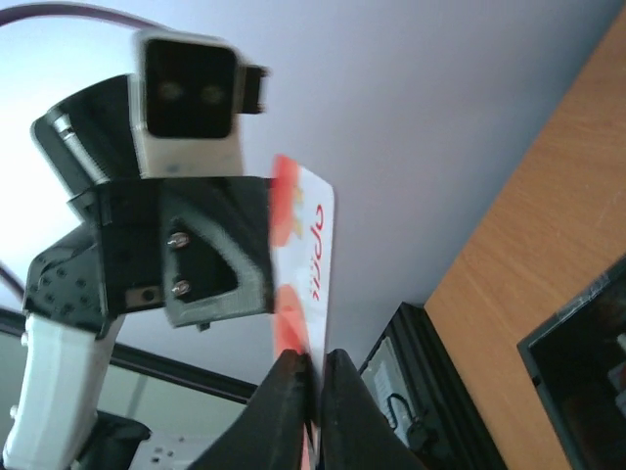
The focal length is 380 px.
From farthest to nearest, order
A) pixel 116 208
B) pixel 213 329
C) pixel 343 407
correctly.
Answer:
pixel 213 329 > pixel 116 208 > pixel 343 407

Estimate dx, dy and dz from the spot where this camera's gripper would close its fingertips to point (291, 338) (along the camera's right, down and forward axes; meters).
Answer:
(-0.007, -0.005, 0.004)

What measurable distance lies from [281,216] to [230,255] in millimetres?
29

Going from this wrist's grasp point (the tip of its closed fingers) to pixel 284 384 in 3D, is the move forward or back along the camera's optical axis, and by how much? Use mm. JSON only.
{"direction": "back", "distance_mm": 25}

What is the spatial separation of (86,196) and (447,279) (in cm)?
48.1

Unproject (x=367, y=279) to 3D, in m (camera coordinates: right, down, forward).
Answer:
(0.095, 0.080, 0.665)

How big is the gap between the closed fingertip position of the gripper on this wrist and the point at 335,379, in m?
0.024

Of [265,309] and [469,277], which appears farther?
[469,277]

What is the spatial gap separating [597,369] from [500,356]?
124 mm

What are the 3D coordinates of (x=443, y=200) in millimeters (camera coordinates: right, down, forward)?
(207, -52, 604)

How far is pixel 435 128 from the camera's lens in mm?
560

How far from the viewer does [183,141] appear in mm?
174

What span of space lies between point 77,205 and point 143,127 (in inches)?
4.24

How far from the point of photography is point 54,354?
0.288 m

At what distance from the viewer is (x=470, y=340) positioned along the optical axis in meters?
0.464

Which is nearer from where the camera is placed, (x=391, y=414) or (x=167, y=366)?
(x=391, y=414)

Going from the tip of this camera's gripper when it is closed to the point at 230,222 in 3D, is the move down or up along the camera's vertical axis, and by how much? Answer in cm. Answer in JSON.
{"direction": "up", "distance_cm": 3.6}

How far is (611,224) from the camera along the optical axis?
13.66 inches

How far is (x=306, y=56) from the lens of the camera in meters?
0.522

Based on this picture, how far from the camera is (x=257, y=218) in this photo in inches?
5.72

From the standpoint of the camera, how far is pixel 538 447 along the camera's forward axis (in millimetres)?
330

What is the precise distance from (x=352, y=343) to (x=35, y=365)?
530mm

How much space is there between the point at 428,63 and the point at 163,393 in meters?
0.811

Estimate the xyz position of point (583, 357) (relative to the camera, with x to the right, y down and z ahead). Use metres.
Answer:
(0.204, 0.094, 0.284)

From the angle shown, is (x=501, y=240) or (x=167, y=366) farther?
(x=167, y=366)

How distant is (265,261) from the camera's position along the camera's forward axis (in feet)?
0.398

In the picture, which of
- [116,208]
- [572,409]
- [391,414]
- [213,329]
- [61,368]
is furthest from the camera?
[213,329]
